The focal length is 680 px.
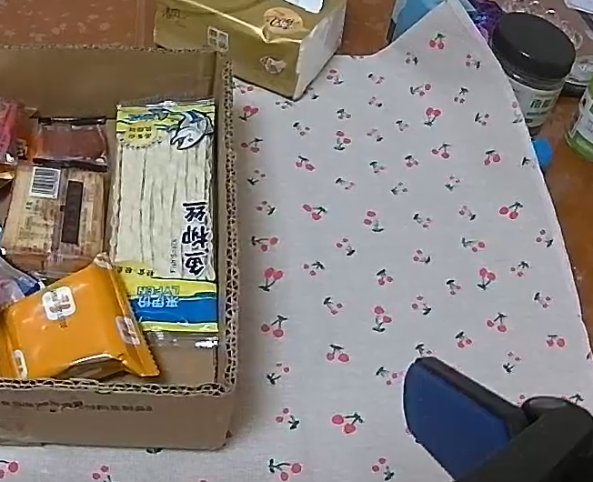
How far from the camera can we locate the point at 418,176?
500mm

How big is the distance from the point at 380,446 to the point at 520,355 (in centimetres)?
11.6

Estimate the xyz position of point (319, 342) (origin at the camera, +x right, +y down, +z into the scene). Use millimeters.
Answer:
(14, 60, 402)

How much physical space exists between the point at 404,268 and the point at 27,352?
0.245 m

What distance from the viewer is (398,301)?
0.429 m

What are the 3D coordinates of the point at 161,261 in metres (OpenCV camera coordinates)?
(-0.076, 0.012, 0.379)

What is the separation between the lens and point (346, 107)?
1.746 ft

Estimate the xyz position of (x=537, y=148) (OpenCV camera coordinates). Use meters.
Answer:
(0.198, -0.072, 0.522)

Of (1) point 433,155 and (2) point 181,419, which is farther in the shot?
(1) point 433,155

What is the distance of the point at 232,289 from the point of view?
0.324m

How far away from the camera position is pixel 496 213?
1.595ft

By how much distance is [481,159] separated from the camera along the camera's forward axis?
1.657 ft

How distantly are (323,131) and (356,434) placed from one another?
0.777ft

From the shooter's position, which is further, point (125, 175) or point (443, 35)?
point (443, 35)

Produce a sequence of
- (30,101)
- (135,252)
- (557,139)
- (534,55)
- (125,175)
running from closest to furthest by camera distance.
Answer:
1. (135,252)
2. (125,175)
3. (30,101)
4. (534,55)
5. (557,139)

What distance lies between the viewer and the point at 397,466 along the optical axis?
36.2 centimetres

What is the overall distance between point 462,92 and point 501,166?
0.073m

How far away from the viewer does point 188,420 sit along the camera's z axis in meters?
0.308

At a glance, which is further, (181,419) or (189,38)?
(189,38)

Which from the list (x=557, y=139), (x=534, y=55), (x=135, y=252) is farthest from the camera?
(x=557, y=139)

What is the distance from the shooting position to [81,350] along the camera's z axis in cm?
32.0

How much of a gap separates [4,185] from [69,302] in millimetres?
129
